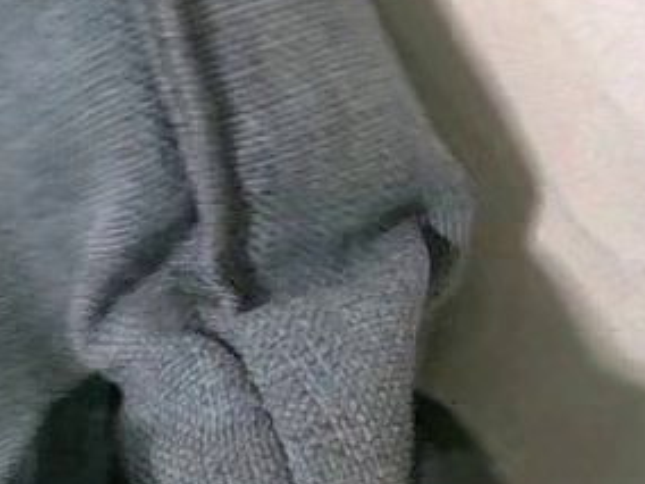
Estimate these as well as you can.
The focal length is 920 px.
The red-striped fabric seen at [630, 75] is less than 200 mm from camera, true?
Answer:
There isn't a red-striped fabric in this view.
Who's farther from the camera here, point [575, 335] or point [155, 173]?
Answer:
Point [575, 335]
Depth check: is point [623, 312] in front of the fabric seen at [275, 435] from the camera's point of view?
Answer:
No
